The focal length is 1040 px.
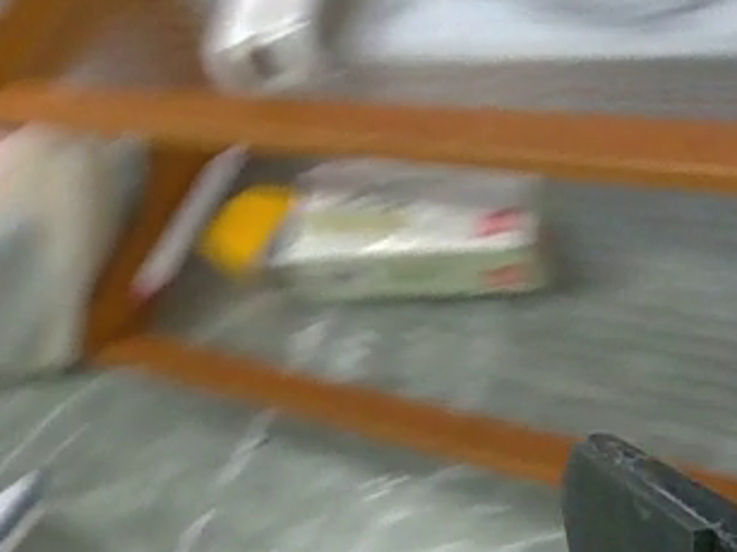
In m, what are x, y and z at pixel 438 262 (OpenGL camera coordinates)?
(0.029, 0.005, -0.457)

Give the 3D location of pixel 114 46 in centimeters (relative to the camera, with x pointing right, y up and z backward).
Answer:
(-10.9, 9.8, -44.2)

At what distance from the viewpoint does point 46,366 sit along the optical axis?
527 mm

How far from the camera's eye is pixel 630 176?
30.0cm

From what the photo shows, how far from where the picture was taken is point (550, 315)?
467 millimetres

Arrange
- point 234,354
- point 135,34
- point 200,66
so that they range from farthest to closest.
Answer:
point 234,354 > point 135,34 > point 200,66

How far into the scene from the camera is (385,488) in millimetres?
446

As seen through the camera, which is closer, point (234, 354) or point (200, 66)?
point (200, 66)

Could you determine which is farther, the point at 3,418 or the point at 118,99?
the point at 3,418

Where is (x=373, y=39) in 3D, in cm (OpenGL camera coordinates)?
(0.1, 8.3, -37.1)

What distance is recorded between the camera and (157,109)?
1.303ft

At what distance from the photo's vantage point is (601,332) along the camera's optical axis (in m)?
0.45

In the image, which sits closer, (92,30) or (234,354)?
(92,30)

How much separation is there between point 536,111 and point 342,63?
0.08 meters

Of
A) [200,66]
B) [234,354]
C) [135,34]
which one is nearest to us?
[200,66]

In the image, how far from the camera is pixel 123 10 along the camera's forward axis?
0.46 meters

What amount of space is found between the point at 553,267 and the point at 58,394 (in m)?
0.27

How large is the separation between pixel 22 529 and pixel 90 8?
0.25 m

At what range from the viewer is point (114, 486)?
1.642 ft

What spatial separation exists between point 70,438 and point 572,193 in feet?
0.92

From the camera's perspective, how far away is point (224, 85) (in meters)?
0.38

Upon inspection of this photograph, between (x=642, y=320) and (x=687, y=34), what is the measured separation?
0.16 meters
